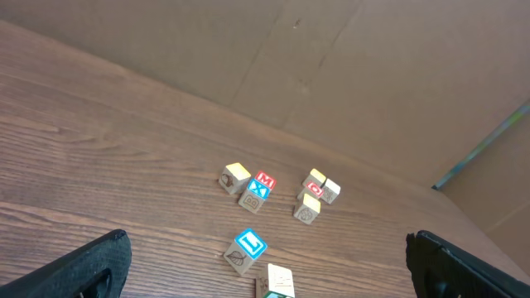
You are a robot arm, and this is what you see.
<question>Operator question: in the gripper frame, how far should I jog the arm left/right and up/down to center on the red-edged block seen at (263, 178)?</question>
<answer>left 0.3 cm, down 14.4 cm</answer>
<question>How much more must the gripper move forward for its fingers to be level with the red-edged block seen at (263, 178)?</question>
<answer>27.3 cm</answer>
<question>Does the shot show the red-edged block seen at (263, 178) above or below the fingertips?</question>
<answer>above</answer>
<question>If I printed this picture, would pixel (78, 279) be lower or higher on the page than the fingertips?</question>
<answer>lower</answer>
